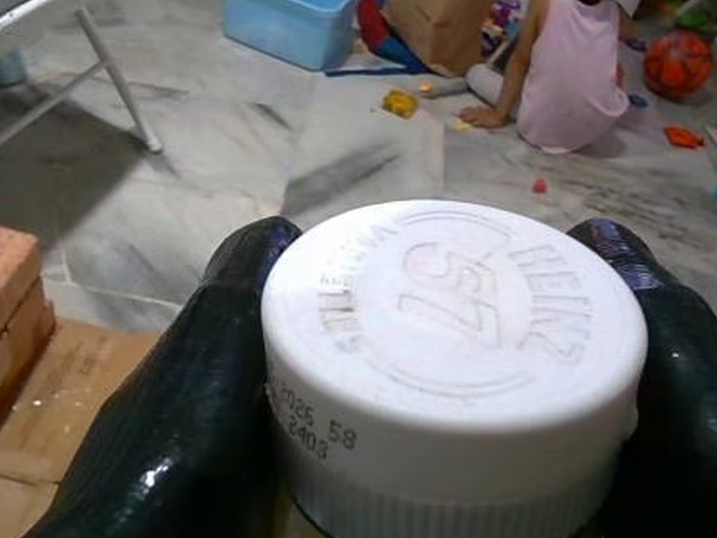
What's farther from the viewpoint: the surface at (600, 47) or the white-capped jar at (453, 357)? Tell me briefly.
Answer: I think the surface at (600, 47).
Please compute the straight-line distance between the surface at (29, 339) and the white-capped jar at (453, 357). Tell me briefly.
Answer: 94.5cm
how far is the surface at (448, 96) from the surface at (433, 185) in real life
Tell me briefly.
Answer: Close to 34.0cm.
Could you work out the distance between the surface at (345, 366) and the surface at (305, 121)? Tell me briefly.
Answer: Estimated: 138.9cm.
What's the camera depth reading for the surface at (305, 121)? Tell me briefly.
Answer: It's 140.6cm away.
